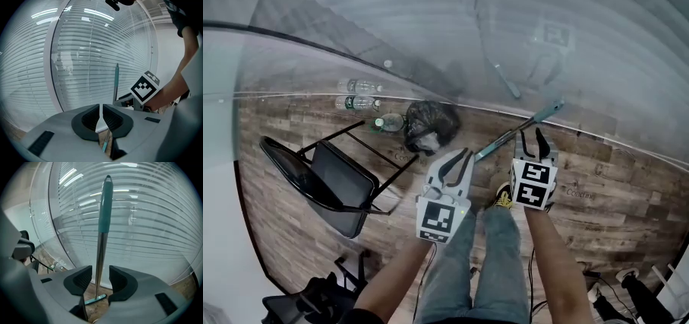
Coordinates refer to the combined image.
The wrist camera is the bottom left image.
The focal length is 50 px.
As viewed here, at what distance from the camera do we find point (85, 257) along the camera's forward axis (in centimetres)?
29.6

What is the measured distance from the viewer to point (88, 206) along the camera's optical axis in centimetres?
14.0

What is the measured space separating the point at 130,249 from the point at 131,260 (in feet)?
0.219

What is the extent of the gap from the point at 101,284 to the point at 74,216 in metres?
0.696

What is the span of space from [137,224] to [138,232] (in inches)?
0.94

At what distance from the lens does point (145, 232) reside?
0.119m

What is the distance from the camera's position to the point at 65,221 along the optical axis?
20.5 centimetres

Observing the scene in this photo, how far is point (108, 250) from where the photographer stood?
19.7 cm

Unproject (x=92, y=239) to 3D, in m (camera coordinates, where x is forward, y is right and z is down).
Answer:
(0.205, -0.037, -0.010)

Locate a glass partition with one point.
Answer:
(152,225)

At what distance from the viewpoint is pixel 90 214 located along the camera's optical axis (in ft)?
0.503

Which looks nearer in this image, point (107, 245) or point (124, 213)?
point (124, 213)

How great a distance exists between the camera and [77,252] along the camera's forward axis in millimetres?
293

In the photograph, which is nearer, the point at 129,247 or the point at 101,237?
the point at 101,237

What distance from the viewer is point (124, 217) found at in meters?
0.123

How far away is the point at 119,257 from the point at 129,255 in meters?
0.039

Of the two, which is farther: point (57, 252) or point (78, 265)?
point (57, 252)

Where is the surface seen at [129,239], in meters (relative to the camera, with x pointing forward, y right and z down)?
(0.150, 0.095, -0.008)
